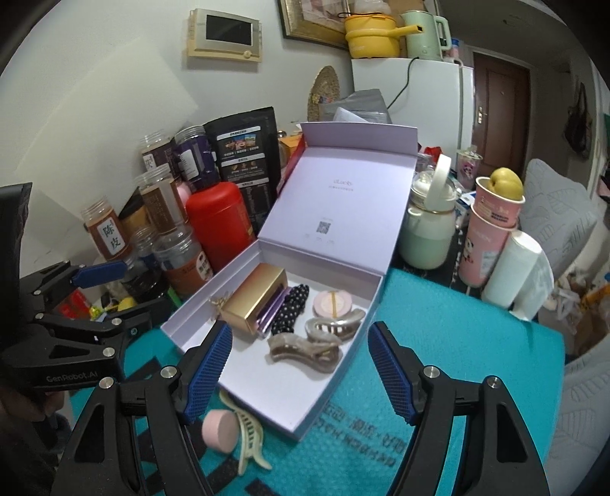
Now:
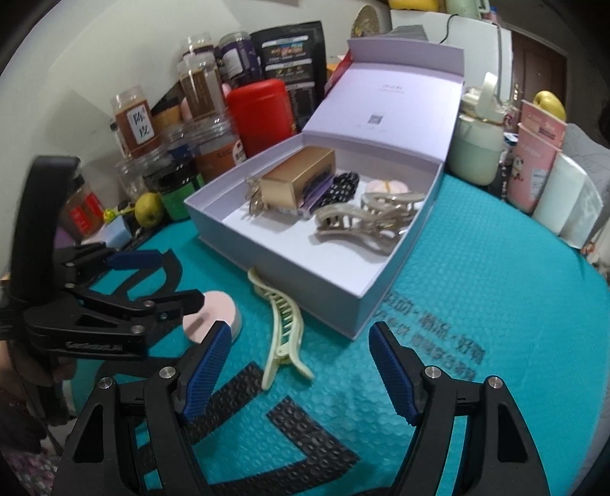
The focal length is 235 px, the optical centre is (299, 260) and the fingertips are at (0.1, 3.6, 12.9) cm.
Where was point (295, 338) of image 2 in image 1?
[257, 444]
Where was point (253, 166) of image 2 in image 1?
[214, 287]
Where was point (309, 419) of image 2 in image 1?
[272, 491]
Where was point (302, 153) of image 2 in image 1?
[256, 274]
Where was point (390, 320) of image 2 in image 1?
[327, 426]
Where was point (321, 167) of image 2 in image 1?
[273, 288]
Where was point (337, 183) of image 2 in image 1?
[287, 303]
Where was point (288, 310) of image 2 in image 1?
[250, 425]
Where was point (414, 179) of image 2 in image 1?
[358, 288]
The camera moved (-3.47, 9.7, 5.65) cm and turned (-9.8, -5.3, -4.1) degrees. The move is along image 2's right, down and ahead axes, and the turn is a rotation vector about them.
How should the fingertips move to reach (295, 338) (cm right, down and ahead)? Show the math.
Match in image 1: (257, 444)
Lens distortion: too large to triangulate
Depth by eye ≈ 16.1 cm
Right of the camera ≈ -0.3 cm
Down from the camera ≈ 5.6 cm
Offset = (right, down, depth) - fingertips = (-0.3, 5.6, 16.1) - (0.1, 3.6, 12.9) = (-0.4, 2.0, 3.2) cm
Between the fingers? no
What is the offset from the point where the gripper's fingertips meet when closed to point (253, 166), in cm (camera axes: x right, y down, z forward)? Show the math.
Match in image 1: (214, 287)
Lens distortion: too large to triangulate
Depth by eye ≈ 29.9 cm
Right of the camera ≈ -6.3 cm
Down from the camera ≈ -12.8 cm
Offset = (right, down, depth) - fingertips = (-6.3, -12.8, 29.9) - (0.1, 3.6, 12.9) = (-6.4, -16.4, 17.0) cm
Between the fingers? no
